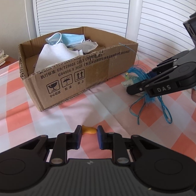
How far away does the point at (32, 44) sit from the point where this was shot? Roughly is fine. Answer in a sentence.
From the viewpoint of this photo, the point at (32, 44) is 289 mm away.
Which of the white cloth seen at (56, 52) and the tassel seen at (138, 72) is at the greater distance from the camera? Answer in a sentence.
Measured from the camera, the farther of the white cloth seen at (56, 52) and the tassel seen at (138, 72) is the white cloth.
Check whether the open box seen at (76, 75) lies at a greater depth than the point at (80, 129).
Yes.
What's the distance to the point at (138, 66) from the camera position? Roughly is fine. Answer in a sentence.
Looking through the camera, the point at (138, 66) is about 306 mm away.
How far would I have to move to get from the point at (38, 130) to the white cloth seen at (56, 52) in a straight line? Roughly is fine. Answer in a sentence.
Measured point to point, the point at (38, 130) and the white cloth seen at (56, 52) are 179 mm apart.
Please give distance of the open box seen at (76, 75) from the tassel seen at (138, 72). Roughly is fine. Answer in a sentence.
The vector from the open box seen at (76, 75) to the tassel seen at (138, 72) has a length of 114 mm.
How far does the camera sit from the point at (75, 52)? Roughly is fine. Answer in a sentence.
The scene depth at the point at (75, 52) is 255 mm.
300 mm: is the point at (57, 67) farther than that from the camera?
No.
